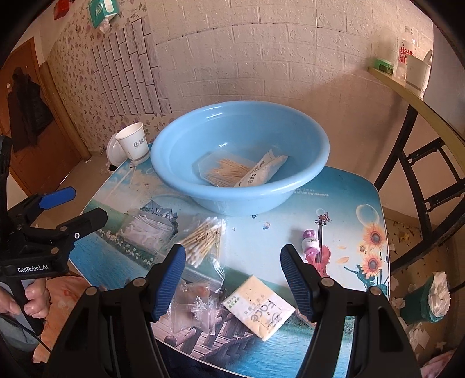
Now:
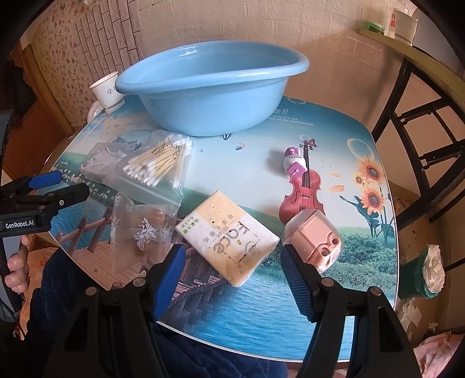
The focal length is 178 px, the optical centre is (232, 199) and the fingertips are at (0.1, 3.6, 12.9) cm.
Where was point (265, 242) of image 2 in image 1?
[286, 313]
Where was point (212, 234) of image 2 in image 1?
[249, 309]
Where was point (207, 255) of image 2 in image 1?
[246, 322]
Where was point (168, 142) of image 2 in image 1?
[208, 228]
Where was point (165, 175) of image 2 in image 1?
[207, 255]
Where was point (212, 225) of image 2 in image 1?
[249, 302]
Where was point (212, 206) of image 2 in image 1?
[249, 288]
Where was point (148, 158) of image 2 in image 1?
[193, 243]
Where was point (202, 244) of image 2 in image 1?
[243, 315]
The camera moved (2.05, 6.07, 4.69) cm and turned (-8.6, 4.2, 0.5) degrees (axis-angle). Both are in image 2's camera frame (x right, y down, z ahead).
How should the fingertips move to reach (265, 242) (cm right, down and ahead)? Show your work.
In image 1: (286, 313)
Lens distortion: too large to triangulate
Depth by eye ≈ 12.0 cm
Right of the camera = (x - centre x) × depth / focal length = (265 - 232) × 12.0 / 178 = 2.2 cm
Down from the camera = (y - centre y) × depth / focal length = (242 - 199) × 12.0 / 178 = 2.9 cm
From the fingertips = (right, down, depth) - fingertips = (2.2, 2.9, 12.0) - (0.1, 3.6, 12.9) = (2.1, -0.7, -0.9) cm
Would closing now pinch that exact spot? maybe
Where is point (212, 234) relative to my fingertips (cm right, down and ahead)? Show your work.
In image 1: (249, 309)
Lens distortion: too large to triangulate
Depth by eye ≈ 12.3 cm
Right of the camera = (x - centre x) × depth / focal length = (212 - 232) × 12.3 / 178 = -1.4 cm
Down from the camera = (y - centre y) × depth / focal length = (234 - 199) × 12.3 / 178 = 2.4 cm
From the fingertips = (right, down, depth) - fingertips = (-1.4, 2.4, 12.3) - (0.1, 3.6, 12.9) = (-1.5, -1.2, -0.6) cm
Would closing now pinch that exact spot? maybe
